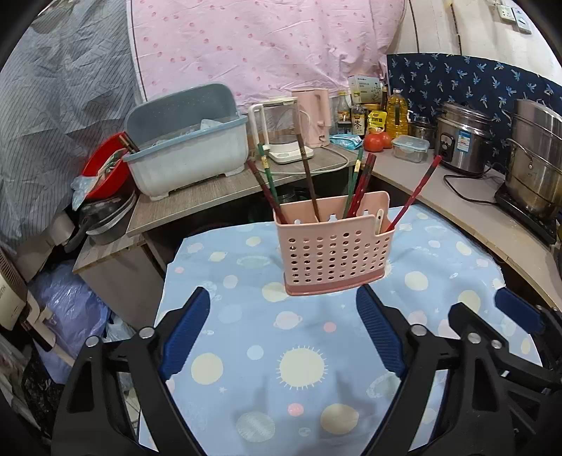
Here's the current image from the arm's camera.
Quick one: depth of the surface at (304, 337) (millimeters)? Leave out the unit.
290
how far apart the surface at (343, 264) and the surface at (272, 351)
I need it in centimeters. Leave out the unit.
17.1
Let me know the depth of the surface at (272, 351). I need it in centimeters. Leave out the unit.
27.6
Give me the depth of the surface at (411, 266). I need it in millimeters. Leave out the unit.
363
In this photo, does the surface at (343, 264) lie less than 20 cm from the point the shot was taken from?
no
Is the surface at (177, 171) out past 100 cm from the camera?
no
